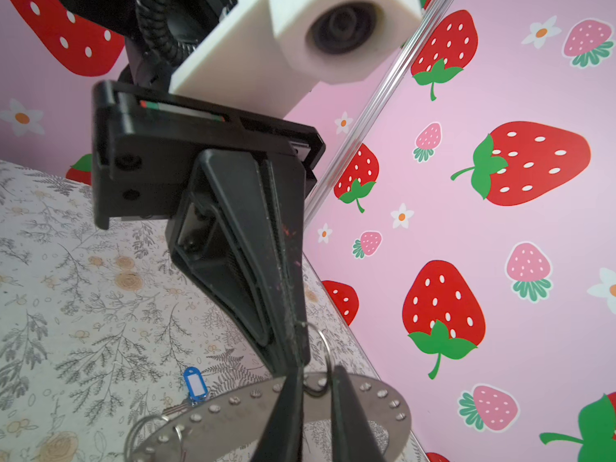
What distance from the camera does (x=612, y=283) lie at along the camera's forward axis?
1.338 ft

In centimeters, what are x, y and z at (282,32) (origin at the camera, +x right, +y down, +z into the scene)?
(-0.6, -4.7, 6.9)

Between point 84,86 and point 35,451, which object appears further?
point 84,86

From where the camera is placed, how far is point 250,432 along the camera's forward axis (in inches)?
4.33

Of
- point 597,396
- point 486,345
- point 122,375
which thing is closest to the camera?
point 122,375

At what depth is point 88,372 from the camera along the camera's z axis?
0.321 metres

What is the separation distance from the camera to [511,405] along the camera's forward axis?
0.463 meters

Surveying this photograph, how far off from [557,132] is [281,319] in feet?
2.143

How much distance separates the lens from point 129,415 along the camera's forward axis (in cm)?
31.1

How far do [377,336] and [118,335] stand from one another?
526 millimetres

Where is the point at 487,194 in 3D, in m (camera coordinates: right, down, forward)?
(0.375, -0.071, 0.563)

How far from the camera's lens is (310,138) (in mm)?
151

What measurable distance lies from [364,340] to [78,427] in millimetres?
560

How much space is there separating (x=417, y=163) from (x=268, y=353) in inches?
27.24

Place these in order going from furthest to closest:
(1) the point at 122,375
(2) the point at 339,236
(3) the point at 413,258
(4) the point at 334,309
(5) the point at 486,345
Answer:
(2) the point at 339,236 > (4) the point at 334,309 > (3) the point at 413,258 > (5) the point at 486,345 > (1) the point at 122,375

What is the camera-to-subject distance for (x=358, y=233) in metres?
0.785

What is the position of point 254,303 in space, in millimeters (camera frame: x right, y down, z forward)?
(-21, 27, 113)

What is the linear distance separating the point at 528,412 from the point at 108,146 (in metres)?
0.634

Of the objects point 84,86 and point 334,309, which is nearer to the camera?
point 84,86

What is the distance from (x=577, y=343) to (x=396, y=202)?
423 mm

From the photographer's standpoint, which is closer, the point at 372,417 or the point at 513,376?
the point at 372,417

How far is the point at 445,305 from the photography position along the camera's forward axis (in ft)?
1.890

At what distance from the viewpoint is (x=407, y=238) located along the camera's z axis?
0.672 m
